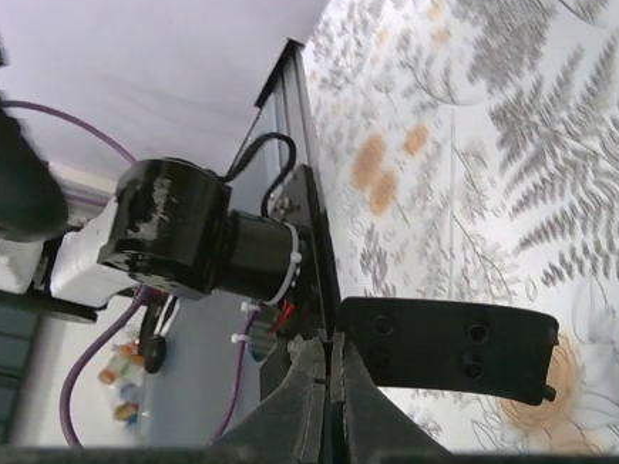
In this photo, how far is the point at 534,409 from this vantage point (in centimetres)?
20.0

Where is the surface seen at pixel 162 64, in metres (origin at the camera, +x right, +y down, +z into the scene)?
(-0.161, -0.183, 0.641)

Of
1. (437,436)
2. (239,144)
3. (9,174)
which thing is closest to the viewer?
(9,174)

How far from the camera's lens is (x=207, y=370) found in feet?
1.929

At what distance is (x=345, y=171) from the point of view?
417 mm

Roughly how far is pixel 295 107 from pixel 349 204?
21.2 centimetres

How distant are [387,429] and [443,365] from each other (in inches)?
2.50

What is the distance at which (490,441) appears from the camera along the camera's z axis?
214 millimetres

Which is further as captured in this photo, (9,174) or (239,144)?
(239,144)

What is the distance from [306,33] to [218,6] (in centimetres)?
9.6

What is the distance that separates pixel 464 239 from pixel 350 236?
11.9 cm

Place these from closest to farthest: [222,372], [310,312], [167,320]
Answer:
1. [310,312]
2. [222,372]
3. [167,320]

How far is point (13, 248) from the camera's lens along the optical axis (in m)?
0.475

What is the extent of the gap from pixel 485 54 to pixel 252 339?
0.296m

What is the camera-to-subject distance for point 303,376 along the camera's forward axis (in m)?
0.112

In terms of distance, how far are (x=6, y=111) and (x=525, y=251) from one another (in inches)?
7.46

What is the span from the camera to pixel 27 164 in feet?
0.465

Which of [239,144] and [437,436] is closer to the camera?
[437,436]

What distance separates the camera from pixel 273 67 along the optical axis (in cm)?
65.3

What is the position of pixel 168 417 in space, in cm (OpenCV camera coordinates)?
(-17.3, 22.9, 67.8)

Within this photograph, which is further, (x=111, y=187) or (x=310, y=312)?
(x=111, y=187)

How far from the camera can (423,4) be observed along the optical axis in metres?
0.384

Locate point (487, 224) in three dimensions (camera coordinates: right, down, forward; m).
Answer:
(0.082, -0.003, 0.257)
